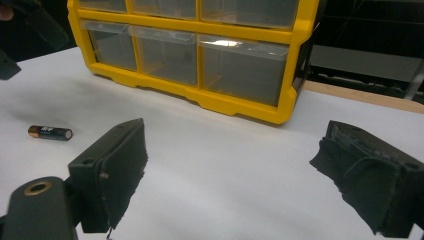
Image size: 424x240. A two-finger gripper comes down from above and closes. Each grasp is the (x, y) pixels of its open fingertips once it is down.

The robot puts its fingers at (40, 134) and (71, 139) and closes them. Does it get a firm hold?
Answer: No

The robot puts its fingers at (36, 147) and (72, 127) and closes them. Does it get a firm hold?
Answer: Yes

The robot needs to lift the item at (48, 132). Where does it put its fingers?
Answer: [[19, 134], [81, 138]]

